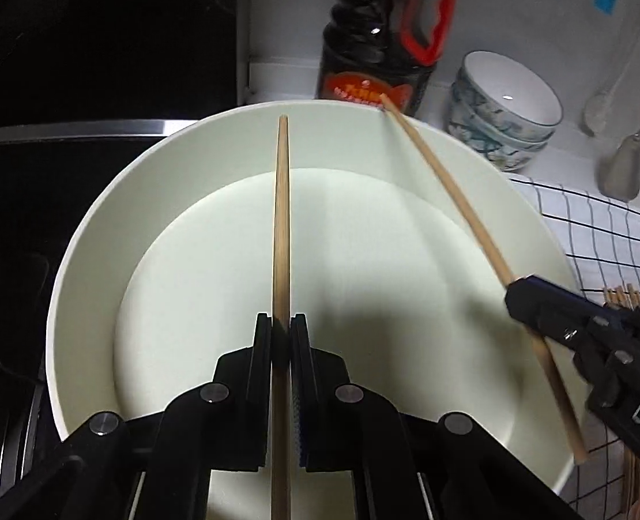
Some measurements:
I'd like the distance from the camera to the dark sauce bottle at (x=390, y=0).
a) 35 cm b) 20 cm
b
Is it point (x=241, y=68) or point (x=264, y=330) that's farther from the camera?
a) point (x=264, y=330) b) point (x=241, y=68)
b
Which of point (x=482, y=387) and the wide cream bowl at (x=90, y=266) is at the greater distance from the camera?
a) the wide cream bowl at (x=90, y=266) b) point (x=482, y=387)
b
